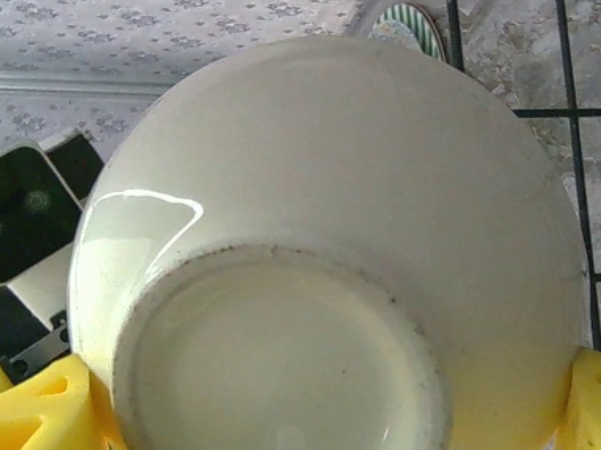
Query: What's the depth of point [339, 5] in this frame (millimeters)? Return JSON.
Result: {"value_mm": 701}
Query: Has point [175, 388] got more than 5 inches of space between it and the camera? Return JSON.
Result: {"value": false}
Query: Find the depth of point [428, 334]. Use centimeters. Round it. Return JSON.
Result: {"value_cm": 7}
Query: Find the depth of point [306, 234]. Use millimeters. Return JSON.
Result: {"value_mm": 68}
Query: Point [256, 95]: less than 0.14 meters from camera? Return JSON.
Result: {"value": true}
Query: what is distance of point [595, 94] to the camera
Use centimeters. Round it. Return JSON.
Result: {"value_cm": 30}
